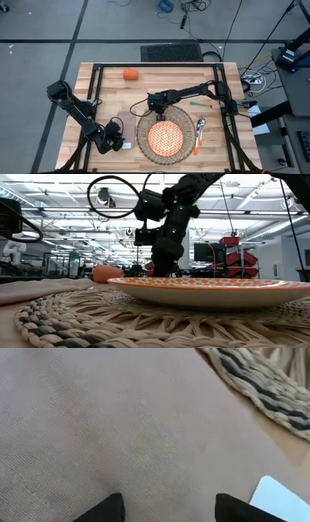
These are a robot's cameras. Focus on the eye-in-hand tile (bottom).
The TCP must translate sideways to align with the small white card near (282, 501), by 2.6 inches to the right.
The range from the camera to the small white card near (282, 501) is 5.7 inches.
